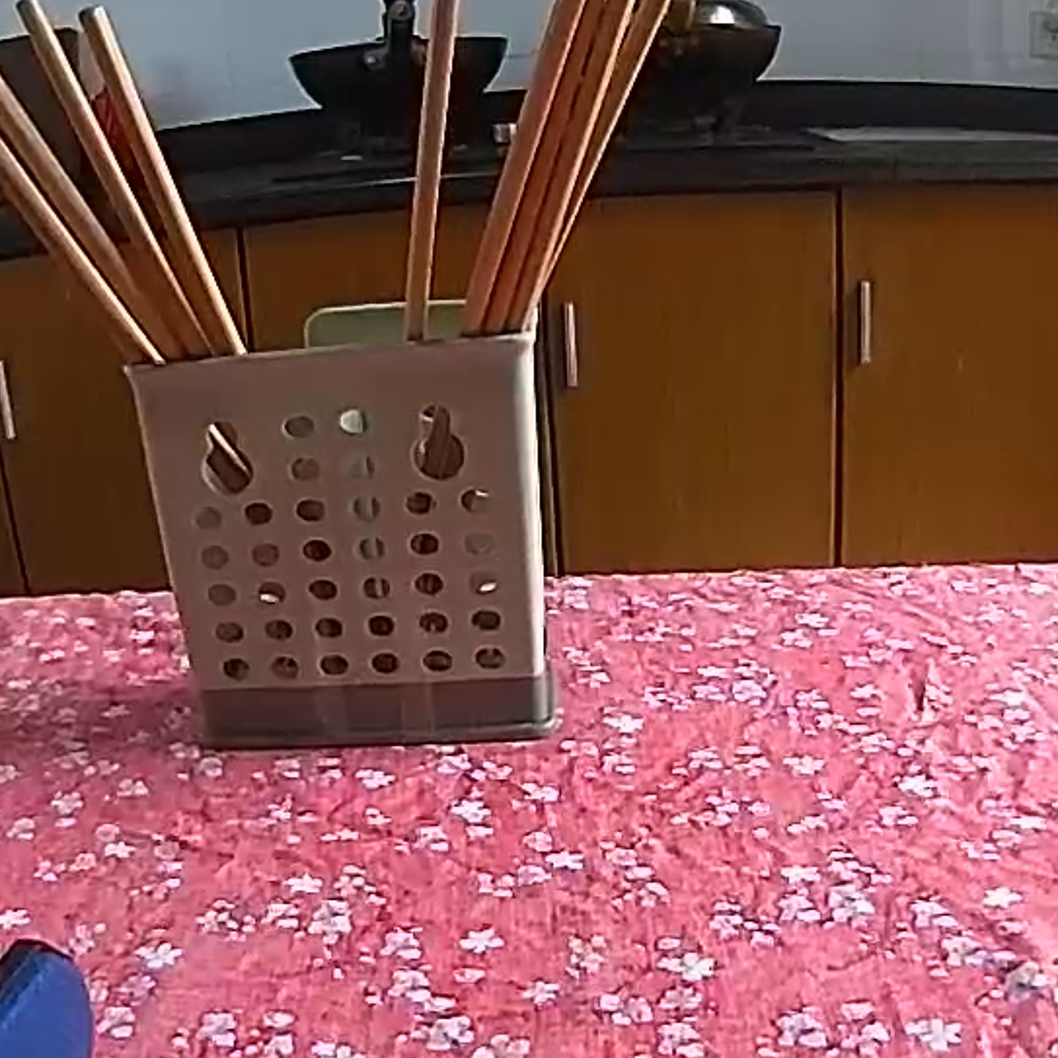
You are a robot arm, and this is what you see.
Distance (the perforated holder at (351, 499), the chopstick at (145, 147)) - 5 in
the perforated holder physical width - 5 in
